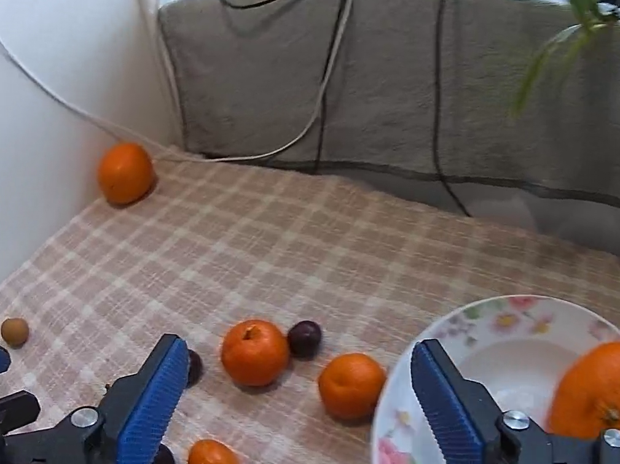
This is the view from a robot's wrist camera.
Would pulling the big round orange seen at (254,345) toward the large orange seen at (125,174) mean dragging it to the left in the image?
yes
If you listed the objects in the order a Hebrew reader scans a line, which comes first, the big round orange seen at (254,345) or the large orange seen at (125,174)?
the big round orange
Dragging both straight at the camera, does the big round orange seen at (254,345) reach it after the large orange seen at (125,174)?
no
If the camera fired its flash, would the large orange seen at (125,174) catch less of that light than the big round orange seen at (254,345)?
yes
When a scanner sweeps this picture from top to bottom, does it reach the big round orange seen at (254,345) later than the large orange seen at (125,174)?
yes
